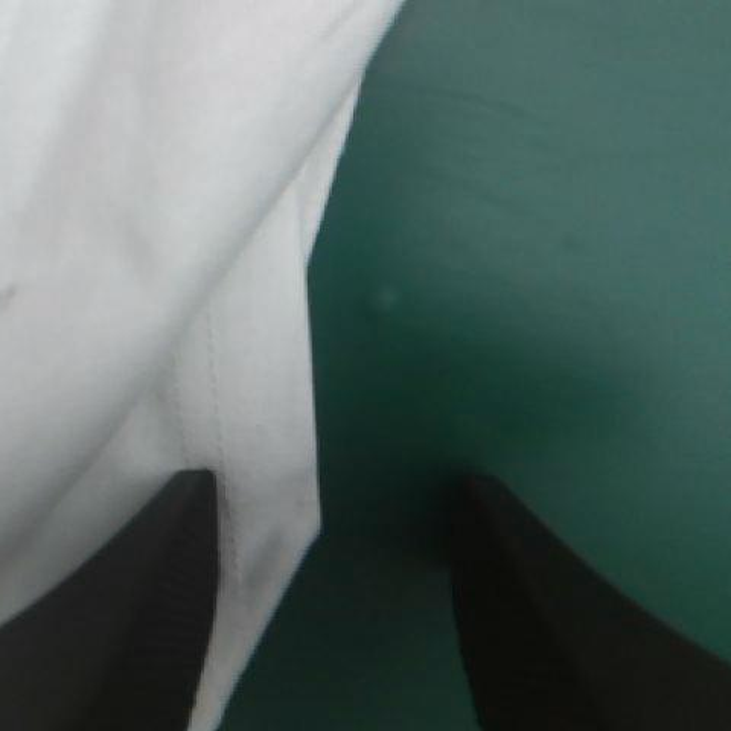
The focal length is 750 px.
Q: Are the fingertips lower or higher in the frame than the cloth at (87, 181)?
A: Lower.
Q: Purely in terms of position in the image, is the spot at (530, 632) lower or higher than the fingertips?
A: Lower.
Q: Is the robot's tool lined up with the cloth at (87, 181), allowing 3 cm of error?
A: No.
